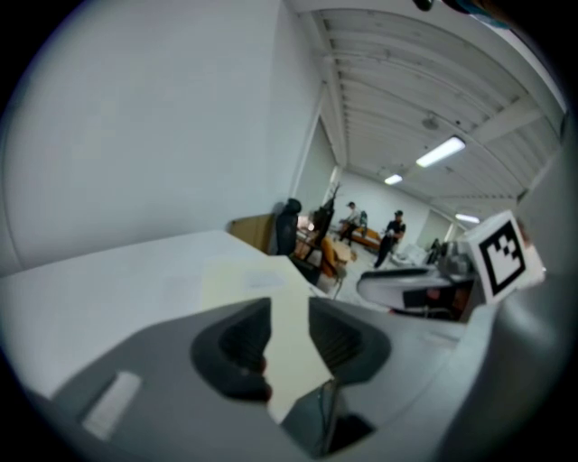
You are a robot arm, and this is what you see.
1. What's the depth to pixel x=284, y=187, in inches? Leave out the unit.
54.0
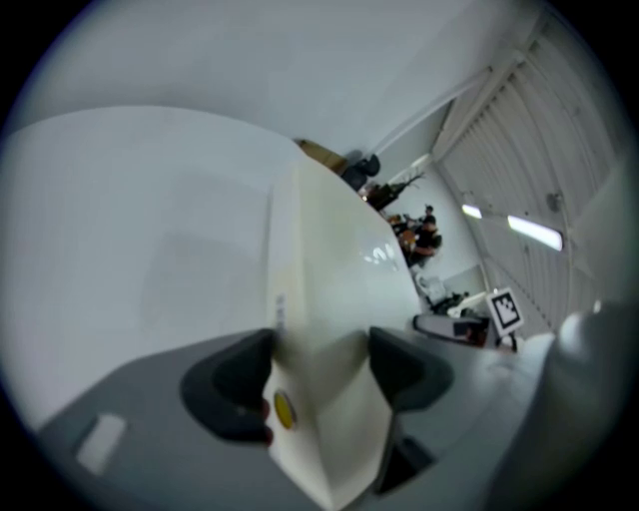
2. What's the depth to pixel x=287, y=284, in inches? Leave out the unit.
3.7
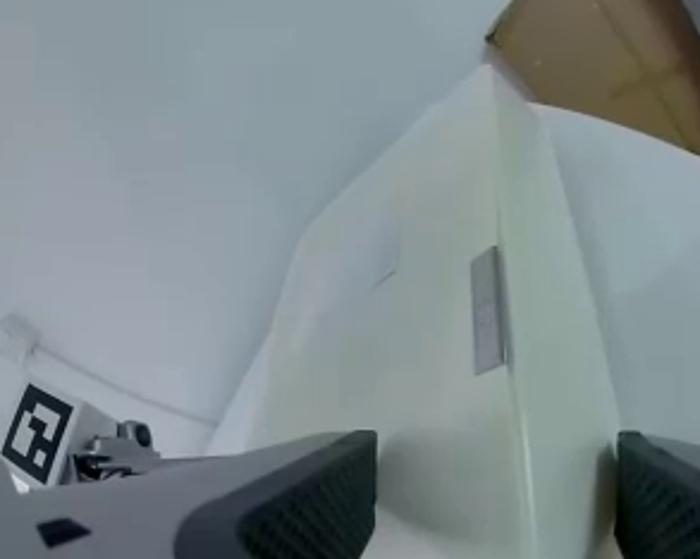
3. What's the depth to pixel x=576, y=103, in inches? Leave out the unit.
25.2
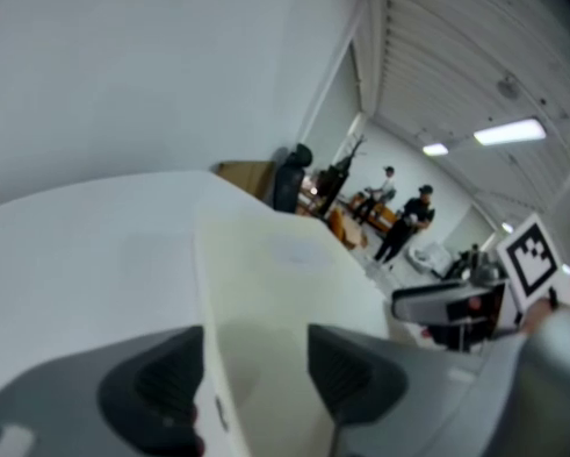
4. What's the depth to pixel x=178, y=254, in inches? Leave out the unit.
8.6
